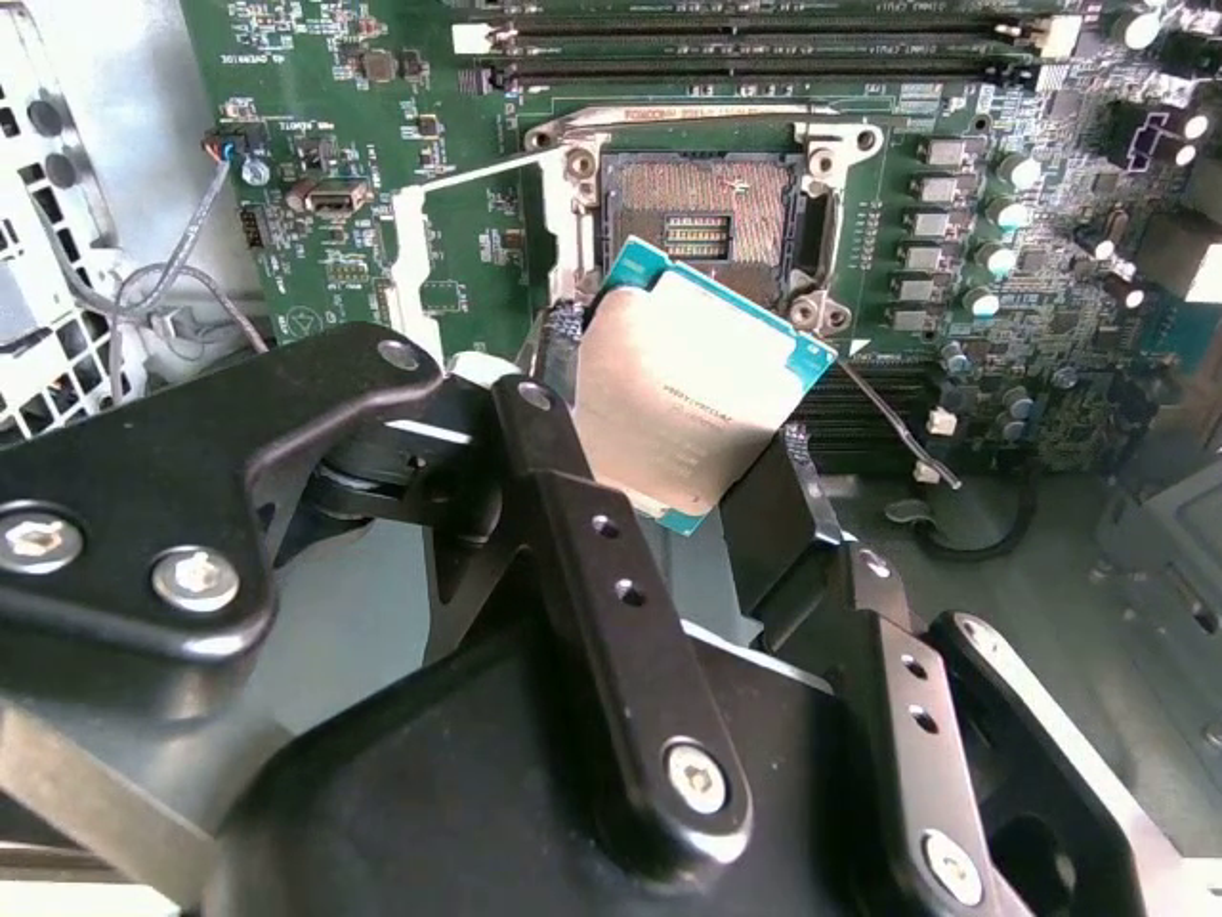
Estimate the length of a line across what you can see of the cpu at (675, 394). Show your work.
Actual size ≈ 4.3 cm
Edges: (581, 339), (764, 446)
Size in the image = sqrt((764 - 581)^2 + (446 - 339)^2) = 212 px
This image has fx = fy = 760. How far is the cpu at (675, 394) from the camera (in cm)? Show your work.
Distance from the camera = focal length * actual size / size in the image = 760 * 4.3 / 212 = 15.4 cm
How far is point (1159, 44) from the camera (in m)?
0.199
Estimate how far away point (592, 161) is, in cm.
21.6
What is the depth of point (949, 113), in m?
0.211
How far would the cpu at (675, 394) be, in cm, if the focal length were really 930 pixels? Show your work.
Distance from the camera = focal length * actual size / size in the image = 930 * 4.3 / 212 = 18.9 cm
